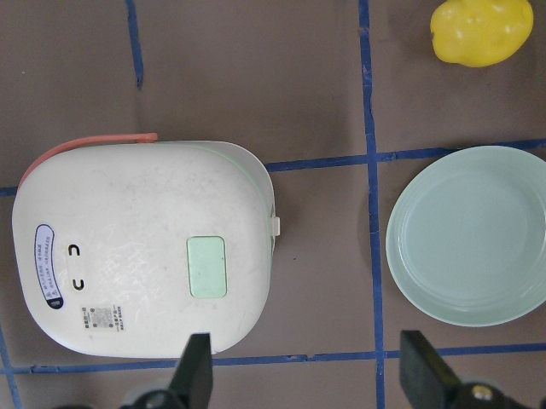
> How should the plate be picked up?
Gently, gripping it by the rim.
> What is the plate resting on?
The plate is on the brown surface, over some of the blue tape.
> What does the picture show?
A robot gripper is above a brown surface marked with blue tape, where there is a rounded white appliance, a pale green plate and a shiny yellow object.
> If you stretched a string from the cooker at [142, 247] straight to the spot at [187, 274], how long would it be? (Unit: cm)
3.6 centimetres
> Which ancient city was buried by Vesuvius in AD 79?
Pompeii
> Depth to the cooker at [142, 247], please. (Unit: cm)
27.2 centimetres
